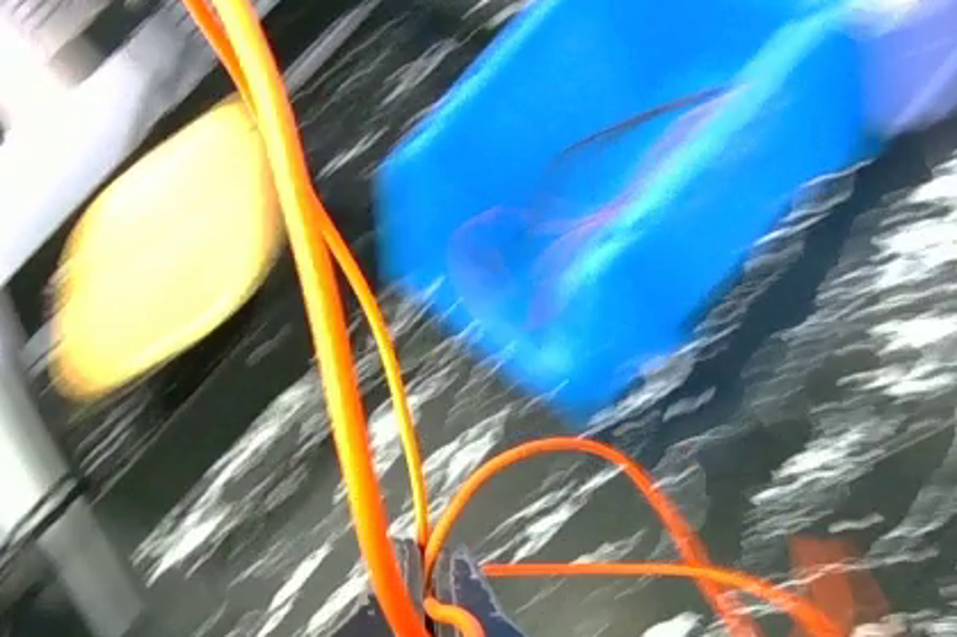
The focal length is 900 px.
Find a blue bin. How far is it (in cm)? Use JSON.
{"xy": [572, 220], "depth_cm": 54.0}
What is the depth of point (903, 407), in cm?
41.5
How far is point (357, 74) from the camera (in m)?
0.704
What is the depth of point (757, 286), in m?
0.474
